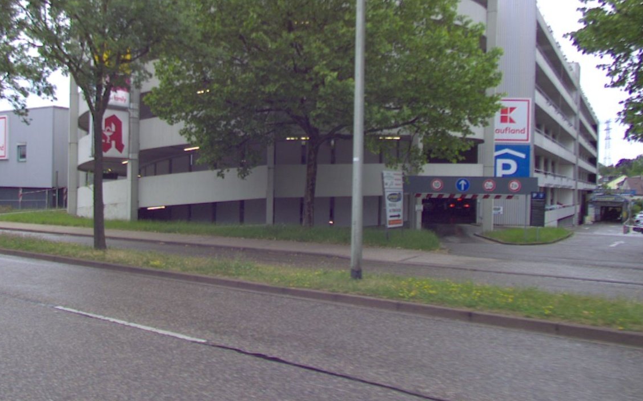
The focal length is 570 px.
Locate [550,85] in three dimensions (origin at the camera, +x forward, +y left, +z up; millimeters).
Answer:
(52479, -19358, 9686)

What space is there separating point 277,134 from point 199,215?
1026 centimetres

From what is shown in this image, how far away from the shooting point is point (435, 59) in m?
17.4

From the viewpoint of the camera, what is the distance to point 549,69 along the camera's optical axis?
48846mm

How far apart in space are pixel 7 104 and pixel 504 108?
58.8ft

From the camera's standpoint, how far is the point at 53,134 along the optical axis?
4635 cm

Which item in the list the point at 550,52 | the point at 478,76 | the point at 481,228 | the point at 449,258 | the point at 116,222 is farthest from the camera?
the point at 550,52

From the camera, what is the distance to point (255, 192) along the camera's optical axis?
2665cm

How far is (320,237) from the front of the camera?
64.0ft

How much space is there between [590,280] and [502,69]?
7898 millimetres

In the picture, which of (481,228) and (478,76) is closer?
(478,76)

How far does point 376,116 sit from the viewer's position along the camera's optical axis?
16714 millimetres

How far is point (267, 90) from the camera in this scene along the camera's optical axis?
16.7 metres

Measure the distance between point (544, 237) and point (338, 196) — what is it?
9719mm

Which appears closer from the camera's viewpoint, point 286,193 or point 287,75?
point 287,75

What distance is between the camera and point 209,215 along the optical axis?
31529mm

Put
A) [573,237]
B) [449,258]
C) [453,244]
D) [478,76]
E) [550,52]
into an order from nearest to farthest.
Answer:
1. [449,258]
2. [478,76]
3. [453,244]
4. [573,237]
5. [550,52]

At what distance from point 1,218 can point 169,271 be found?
2419 cm

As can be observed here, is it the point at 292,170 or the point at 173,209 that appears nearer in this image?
the point at 292,170

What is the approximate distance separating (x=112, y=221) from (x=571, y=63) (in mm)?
61570

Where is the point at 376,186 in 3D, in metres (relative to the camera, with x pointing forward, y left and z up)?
(27.97, -2.51, 0.68)

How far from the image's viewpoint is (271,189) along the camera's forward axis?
85.9 feet

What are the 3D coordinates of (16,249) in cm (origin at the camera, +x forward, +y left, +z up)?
(1472, 841, -134)
